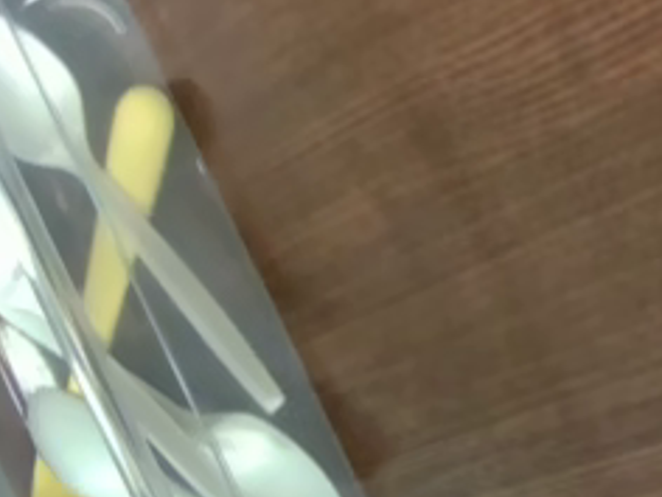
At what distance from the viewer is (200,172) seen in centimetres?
30.4

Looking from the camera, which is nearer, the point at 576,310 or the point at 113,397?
the point at 576,310

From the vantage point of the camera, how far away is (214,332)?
0.301 metres

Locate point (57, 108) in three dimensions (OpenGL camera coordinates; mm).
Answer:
(-87, 46, -304)

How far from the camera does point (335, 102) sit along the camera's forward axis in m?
0.280

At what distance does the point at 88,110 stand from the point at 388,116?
0.099 meters

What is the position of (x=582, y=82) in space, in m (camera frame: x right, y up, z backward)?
(0.070, 0.046, -0.248)

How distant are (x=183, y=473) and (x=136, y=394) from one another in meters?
0.030

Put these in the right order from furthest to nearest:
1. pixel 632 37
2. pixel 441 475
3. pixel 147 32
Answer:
pixel 147 32 > pixel 441 475 > pixel 632 37

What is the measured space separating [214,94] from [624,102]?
0.130 meters

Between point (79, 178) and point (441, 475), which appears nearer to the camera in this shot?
point (441, 475)

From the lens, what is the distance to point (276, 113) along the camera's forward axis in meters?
0.289

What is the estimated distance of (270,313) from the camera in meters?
0.300

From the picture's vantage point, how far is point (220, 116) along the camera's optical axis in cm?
29.8

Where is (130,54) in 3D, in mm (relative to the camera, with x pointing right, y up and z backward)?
(-65, 64, -309)

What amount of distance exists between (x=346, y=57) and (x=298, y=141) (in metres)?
0.031

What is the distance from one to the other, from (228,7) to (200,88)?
1.09 inches

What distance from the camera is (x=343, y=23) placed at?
27.5 cm

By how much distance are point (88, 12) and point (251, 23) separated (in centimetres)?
6.0

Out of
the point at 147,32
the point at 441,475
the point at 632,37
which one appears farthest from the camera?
the point at 147,32

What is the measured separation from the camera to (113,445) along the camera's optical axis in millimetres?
306

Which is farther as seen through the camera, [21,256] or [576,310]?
[21,256]

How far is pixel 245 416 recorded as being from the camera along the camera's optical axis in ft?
0.960
